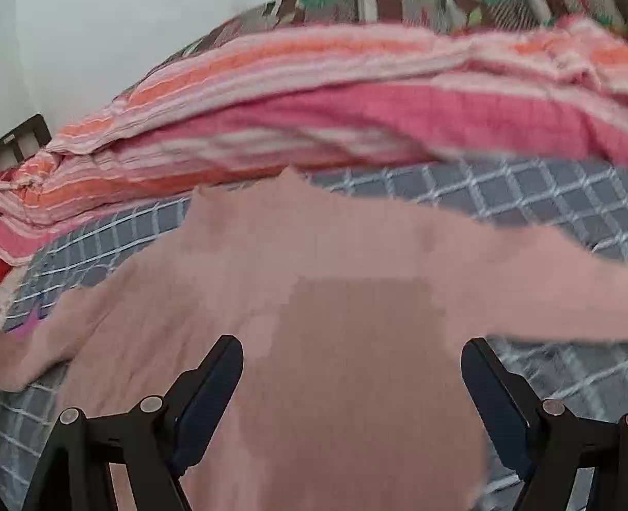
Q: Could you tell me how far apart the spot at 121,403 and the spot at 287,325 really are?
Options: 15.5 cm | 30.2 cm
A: 15.5 cm
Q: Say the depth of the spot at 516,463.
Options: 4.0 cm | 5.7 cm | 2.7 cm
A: 5.7 cm
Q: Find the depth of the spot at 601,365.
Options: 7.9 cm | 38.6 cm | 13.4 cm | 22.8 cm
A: 13.4 cm
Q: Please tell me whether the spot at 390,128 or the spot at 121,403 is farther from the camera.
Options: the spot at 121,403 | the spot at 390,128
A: the spot at 390,128
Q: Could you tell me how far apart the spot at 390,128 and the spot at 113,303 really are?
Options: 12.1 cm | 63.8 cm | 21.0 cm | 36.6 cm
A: 36.6 cm
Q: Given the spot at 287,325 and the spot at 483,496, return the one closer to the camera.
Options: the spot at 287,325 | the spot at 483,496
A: the spot at 483,496
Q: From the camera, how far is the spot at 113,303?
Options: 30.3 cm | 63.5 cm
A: 30.3 cm
